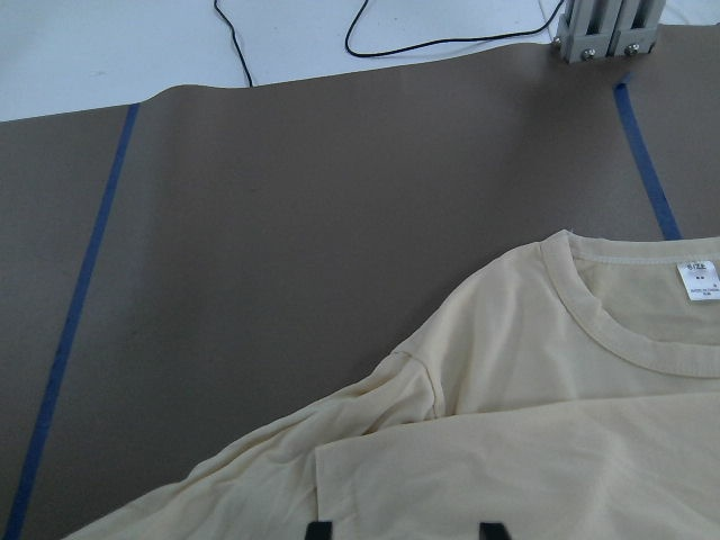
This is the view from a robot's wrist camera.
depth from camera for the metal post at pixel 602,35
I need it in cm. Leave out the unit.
38
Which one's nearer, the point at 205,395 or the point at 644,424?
point at 644,424
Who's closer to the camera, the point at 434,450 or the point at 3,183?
point at 434,450
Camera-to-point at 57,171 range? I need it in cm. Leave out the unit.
44
